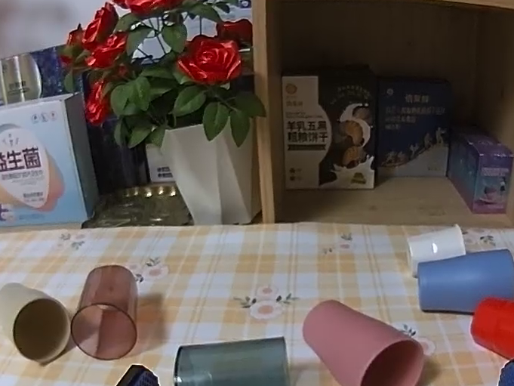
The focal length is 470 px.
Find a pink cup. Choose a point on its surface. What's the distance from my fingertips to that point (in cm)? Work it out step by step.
Where the fingertips would meet: pixel (329, 377), depth ≈ 12.9 cm
Pink cup: pixel (368, 355), depth ≈ 35.8 cm
Ahead = object depth - fingertip depth = 35.8 - 12.9 = 22.9 cm
Right of the fingertips ≈ 3.2 cm
Down from the fingertips ≈ 4.7 cm
Straight-line distance = √(ahead² + right² + down²) = √(22.9² + 3.2² + 4.7²) = 23.6 cm
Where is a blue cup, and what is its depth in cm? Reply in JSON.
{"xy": [460, 283], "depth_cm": 48.3}
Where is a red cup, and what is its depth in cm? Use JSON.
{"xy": [511, 328], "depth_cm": 41.5}
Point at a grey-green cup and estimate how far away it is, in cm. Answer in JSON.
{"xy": [238, 382], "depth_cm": 34.6}
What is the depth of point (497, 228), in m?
0.760
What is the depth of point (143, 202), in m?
0.863
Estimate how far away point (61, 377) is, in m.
0.407
